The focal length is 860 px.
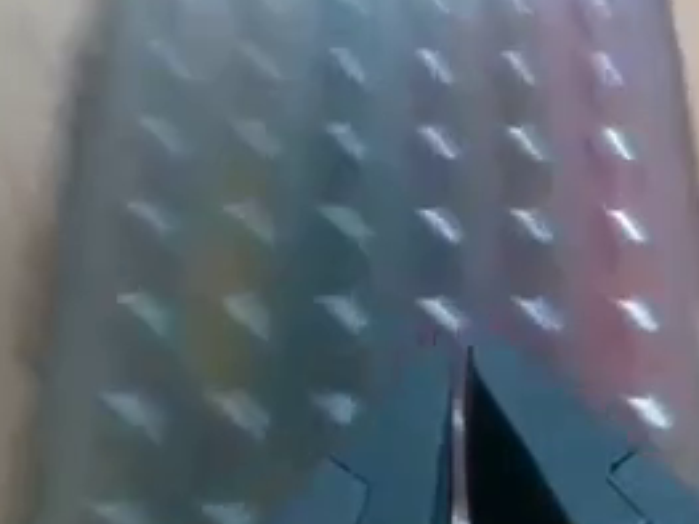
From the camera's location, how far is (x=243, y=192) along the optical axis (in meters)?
0.213

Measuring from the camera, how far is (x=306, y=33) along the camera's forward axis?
229 millimetres

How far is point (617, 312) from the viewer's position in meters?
0.203

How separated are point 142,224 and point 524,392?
0.143 m

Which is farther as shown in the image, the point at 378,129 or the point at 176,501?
the point at 378,129

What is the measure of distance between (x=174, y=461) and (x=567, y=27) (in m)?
0.150

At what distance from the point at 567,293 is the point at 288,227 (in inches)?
2.68

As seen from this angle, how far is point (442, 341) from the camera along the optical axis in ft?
0.653

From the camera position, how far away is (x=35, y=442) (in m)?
0.204

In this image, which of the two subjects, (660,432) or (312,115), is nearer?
(660,432)

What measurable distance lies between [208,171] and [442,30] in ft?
0.241

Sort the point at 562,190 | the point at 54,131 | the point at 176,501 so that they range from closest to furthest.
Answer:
the point at 176,501, the point at 562,190, the point at 54,131

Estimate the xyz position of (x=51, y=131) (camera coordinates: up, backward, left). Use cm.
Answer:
(3.7, -24.7, 8.5)

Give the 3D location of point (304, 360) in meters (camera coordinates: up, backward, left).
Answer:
(-0.022, -0.197, 0.010)

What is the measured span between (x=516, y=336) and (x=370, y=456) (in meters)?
0.130

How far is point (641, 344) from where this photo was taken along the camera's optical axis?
0.201m

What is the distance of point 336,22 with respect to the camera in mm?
231

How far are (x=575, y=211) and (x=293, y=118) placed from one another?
2.92 inches

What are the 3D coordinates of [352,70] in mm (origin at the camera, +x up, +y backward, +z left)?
(50, -225, -1)

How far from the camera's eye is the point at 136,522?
18.8 cm

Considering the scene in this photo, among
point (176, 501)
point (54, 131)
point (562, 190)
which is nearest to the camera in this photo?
point (176, 501)

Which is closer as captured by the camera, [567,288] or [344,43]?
[567,288]

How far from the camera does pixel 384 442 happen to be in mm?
77
